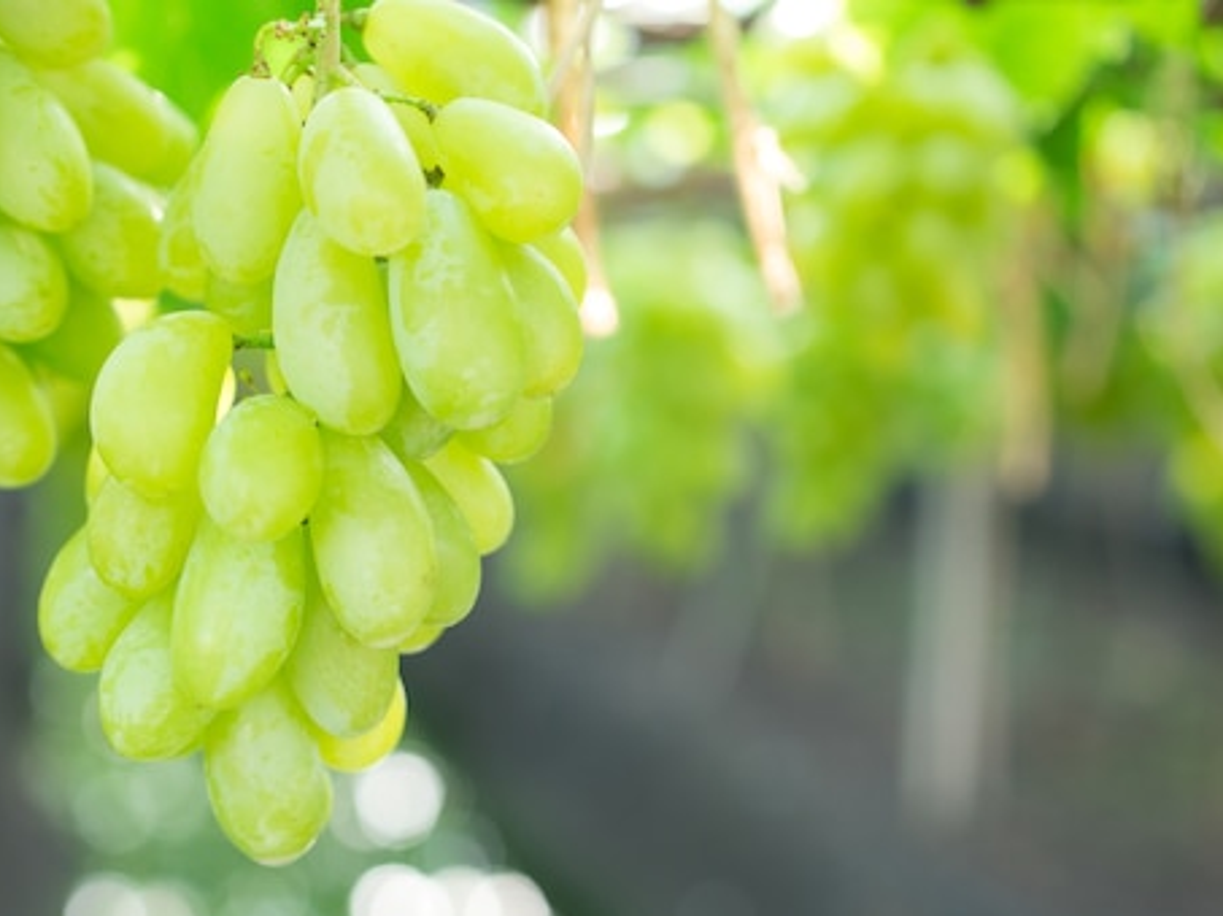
The depth of point (211, 206) is 63.1 cm.
Of the bunch of green grapes located at (889, 268) and point (125, 374), the one with the larger depth is the bunch of green grapes located at (889, 268).
From the viewpoint of this photo, point (260, 782) is 63.9 cm away.
The distance from the bunch of green grapes located at (889, 268) to point (260, 782) is 54.3 cm.
Between point (211, 206) and point (125, 374), the distance is 4.5 cm.
